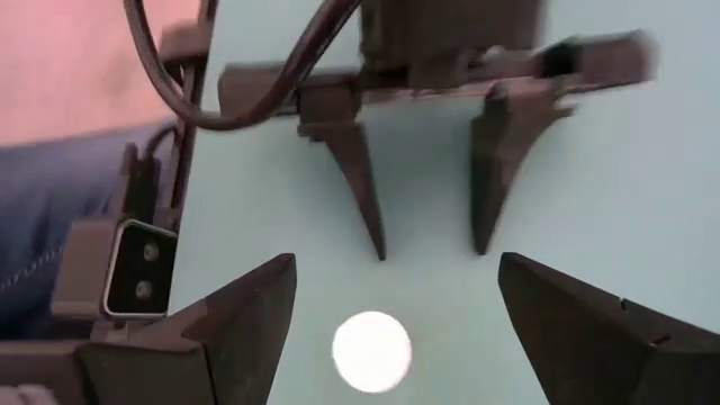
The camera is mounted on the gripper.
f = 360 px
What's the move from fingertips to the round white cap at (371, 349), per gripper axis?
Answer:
7 mm left; 36 mm down; 4 mm forward
